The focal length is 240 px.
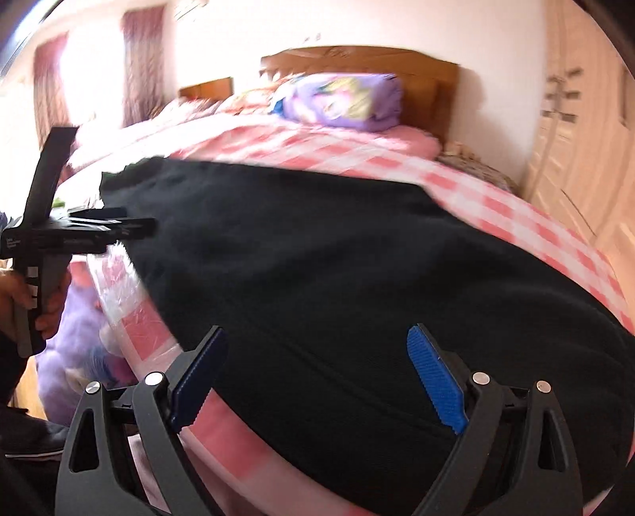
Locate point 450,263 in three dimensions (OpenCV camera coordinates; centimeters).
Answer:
(11.7, 0.0, 19.8)

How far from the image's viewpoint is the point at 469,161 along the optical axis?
129.4 centimetres

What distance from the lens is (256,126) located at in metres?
0.658

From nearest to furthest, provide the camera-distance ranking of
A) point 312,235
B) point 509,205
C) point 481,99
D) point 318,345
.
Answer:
point 318,345 < point 312,235 < point 509,205 < point 481,99

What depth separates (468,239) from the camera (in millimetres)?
212

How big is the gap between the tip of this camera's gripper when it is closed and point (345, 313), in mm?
55

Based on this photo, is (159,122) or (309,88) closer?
(309,88)

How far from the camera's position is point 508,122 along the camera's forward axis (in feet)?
3.482

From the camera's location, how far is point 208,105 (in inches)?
94.39

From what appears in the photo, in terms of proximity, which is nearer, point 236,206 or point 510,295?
point 510,295

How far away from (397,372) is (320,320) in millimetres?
68

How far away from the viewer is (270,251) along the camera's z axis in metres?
0.234

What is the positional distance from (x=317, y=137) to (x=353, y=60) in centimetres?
143.5

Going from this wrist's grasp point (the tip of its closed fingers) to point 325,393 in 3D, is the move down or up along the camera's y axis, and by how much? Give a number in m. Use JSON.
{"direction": "down", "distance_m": 0.045}

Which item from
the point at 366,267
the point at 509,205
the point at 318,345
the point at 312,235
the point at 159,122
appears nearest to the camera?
the point at 318,345

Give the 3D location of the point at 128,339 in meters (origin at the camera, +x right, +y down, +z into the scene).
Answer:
(-0.168, 0.067, 0.159)

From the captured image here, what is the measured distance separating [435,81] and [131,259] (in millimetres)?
1764

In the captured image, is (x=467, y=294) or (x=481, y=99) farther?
(x=481, y=99)

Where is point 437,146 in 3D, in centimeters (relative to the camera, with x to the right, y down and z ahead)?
(71.9, -71.3, 124.4)

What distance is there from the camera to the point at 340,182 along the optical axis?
32.9cm

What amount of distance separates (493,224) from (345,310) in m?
0.288

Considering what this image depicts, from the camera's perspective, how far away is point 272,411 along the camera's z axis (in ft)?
0.424

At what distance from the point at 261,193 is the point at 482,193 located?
0.393 meters

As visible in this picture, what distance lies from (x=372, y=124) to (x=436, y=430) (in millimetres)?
1269

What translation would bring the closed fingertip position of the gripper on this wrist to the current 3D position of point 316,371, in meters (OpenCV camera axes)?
(-0.003, 0.034, 0.019)

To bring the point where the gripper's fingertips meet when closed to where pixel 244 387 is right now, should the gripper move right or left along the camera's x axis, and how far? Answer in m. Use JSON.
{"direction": "left", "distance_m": 0.050}

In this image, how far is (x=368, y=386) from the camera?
5.46 inches
